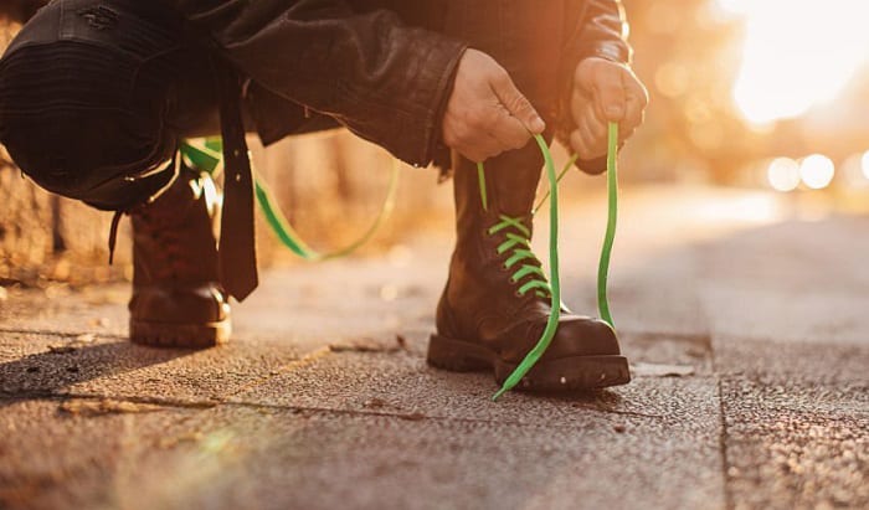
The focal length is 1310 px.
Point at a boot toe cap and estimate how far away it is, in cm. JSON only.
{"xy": [582, 339], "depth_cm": 178.5}
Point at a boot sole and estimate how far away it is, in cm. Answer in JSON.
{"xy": [539, 374], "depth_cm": 178.5}
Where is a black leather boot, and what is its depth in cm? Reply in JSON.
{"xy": [513, 290], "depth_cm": 189.7}
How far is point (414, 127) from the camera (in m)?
1.731
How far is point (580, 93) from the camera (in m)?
1.874
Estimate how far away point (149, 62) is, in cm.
186.4
